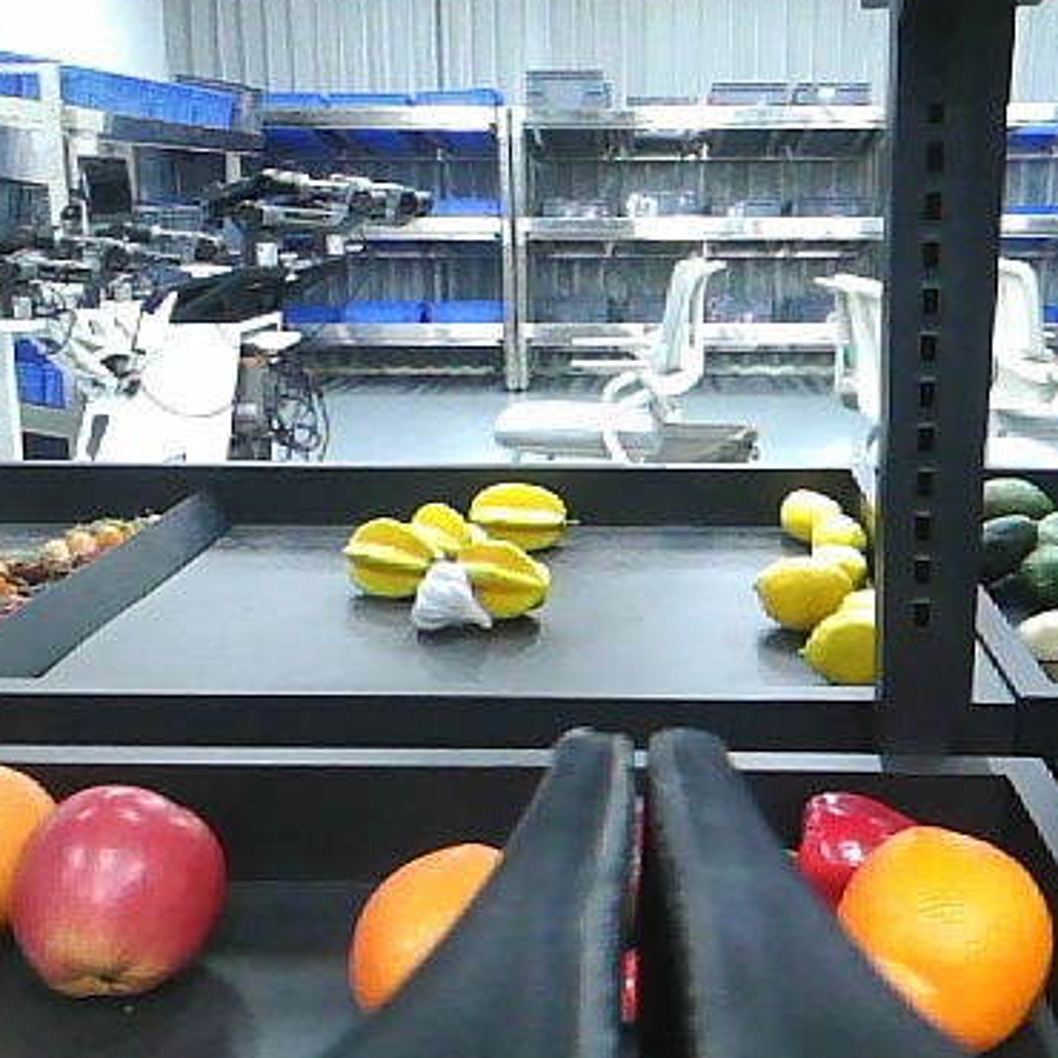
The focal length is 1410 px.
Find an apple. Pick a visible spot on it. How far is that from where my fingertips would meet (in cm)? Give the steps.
Where the fingertips would meet: pixel (635, 839), depth ≈ 12.0 cm
Apple: pixel (118, 879), depth ≈ 64.3 cm
Forward = object depth - fingertip depth = 64.3 - 12.0 = 52.3 cm
Right of the fingertips ≈ -23.2 cm
Down from the fingertips ≈ 14.7 cm
Straight-line distance = √(forward² + right² + down²) = √(52.3² + (-23.2)² + 14.7²) = 59.1 cm
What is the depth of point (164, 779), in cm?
77.1
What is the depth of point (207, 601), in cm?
128.5
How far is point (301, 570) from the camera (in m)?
1.392
